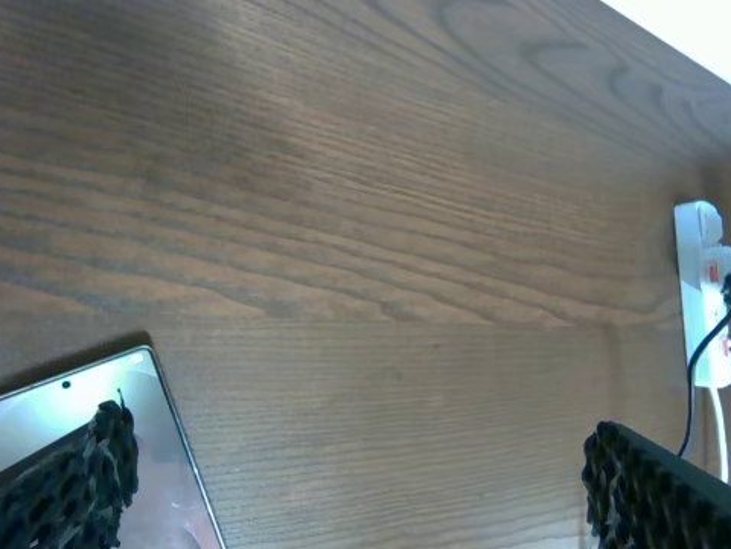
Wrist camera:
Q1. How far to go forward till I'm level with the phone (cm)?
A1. 8.9 centimetres.

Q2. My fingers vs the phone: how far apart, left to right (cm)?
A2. Left: 14.8 centimetres.

